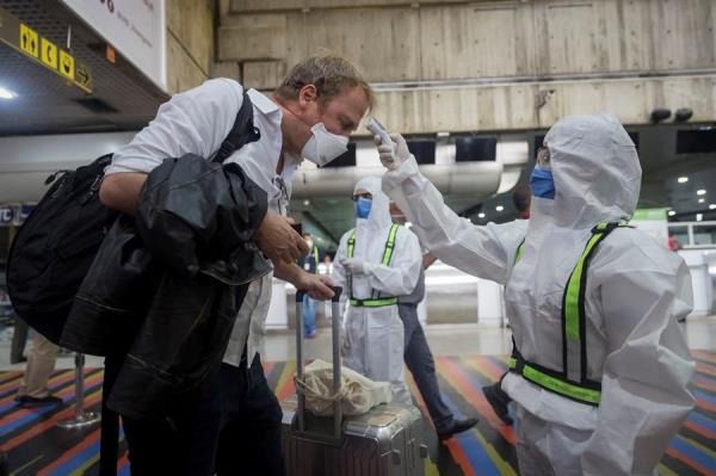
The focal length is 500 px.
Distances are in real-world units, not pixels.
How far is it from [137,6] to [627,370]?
4.15 m

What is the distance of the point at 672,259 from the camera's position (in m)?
1.17

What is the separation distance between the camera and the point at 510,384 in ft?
4.60

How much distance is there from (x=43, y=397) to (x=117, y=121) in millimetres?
3167

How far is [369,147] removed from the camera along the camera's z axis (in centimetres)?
817

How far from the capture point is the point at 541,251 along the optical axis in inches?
54.4

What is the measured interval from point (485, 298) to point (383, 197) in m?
5.87

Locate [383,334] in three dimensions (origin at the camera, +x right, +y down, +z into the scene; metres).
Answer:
(0.16, 0.61, 3.19)

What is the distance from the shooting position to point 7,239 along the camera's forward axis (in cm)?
706

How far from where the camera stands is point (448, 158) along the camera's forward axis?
7926 mm

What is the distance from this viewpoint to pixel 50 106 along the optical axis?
211 inches

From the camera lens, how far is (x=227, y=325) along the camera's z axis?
0.91m

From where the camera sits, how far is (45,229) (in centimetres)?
96

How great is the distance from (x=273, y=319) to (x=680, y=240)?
27.5 ft

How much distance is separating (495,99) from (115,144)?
5475mm

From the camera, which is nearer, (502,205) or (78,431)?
(78,431)

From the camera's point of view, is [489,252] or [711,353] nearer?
[489,252]

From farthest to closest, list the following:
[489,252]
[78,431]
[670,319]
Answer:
[78,431]
[489,252]
[670,319]

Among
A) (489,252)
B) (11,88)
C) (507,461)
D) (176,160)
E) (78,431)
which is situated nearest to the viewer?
(176,160)

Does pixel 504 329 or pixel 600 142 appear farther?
pixel 504 329

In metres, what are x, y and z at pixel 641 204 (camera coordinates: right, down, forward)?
(9.06, -1.07, 16.09)

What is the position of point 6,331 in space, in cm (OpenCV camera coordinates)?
(-533, 141, 763)

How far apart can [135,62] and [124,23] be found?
0.31 meters
